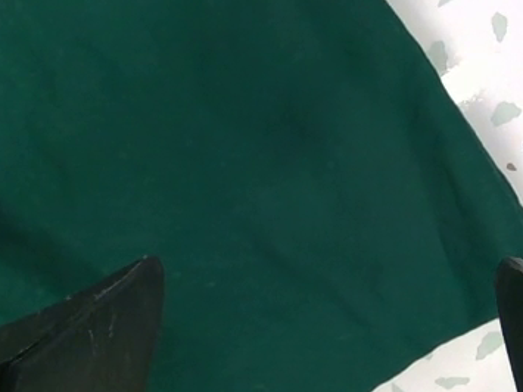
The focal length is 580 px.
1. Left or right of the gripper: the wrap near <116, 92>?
Left
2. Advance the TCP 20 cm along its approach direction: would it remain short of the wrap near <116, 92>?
Nope
